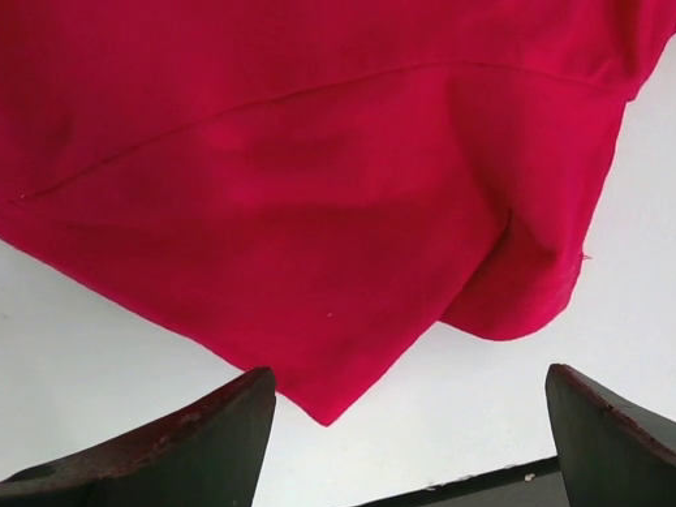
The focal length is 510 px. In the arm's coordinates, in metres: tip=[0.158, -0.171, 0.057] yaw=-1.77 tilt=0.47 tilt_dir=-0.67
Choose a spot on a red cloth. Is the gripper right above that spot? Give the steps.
Red cloth: pixel (298, 181)
Spot straight below the gripper: (387, 326)
Gap right in the picture: about -0.024 m
Gap up in the picture: about 0.050 m
Picture right, in the arm's axes = (cos(yaw), sin(yaw)) = (cos(-1.77), sin(-1.77)) = (-0.198, -0.980)
Picture up, in the arm's axes = (-sin(yaw), cos(yaw)) = (0.980, -0.198)
Move = gap right * picture right + gap up * picture up = -0.024 * (-0.198, -0.980) + 0.050 * (0.980, -0.198) = (0.054, 0.014) m
Goal = tip + move = (0.158, -0.171) + (0.054, 0.014) = (0.212, -0.157) m
Distance to move = sqrt(0.054^2 + 0.014^2) = 0.056 m
Lined up (within 0.02 m)? 0.056 >= 0.02, so no
